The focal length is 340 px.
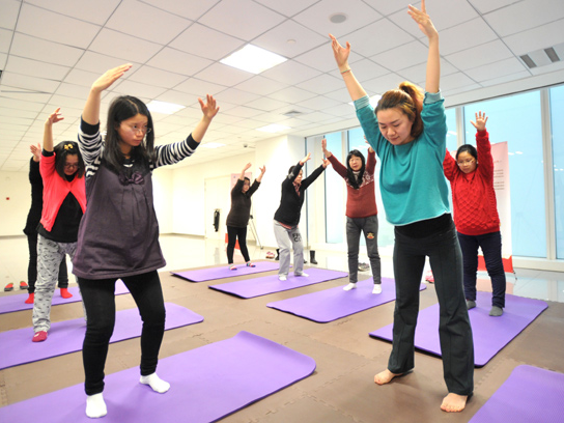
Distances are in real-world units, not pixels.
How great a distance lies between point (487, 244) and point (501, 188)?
2.71 metres

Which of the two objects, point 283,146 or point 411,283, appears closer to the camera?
point 411,283

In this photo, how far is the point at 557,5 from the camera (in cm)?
321

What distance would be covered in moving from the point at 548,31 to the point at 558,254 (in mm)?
3419

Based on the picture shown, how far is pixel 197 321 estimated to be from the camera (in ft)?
9.01

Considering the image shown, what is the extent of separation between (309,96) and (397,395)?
5.01m

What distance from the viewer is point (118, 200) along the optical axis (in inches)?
56.3

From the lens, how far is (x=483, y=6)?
3.22 metres

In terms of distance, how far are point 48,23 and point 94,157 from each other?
3.00 meters

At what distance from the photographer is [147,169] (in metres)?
1.59

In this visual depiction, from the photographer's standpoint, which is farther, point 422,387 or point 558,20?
point 558,20

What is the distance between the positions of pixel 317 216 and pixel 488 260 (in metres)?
6.36

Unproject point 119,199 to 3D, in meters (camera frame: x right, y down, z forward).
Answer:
(-0.68, -0.05, 1.43)

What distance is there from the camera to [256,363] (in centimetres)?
194

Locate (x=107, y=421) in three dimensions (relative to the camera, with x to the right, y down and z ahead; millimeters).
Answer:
(-717, 863, 1408)

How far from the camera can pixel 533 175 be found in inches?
218

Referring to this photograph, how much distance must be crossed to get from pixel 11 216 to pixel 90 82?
12347 mm

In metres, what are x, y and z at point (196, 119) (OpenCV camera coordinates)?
(-1.74, -1.87, 6.94)

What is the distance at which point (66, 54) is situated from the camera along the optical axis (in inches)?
160

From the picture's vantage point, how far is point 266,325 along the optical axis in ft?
8.70

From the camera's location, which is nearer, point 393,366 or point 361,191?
point 393,366

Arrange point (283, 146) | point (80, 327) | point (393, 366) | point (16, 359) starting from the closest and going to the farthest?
point (393, 366) < point (16, 359) < point (80, 327) < point (283, 146)

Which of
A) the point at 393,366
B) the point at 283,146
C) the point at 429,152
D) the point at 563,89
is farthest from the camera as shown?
the point at 283,146
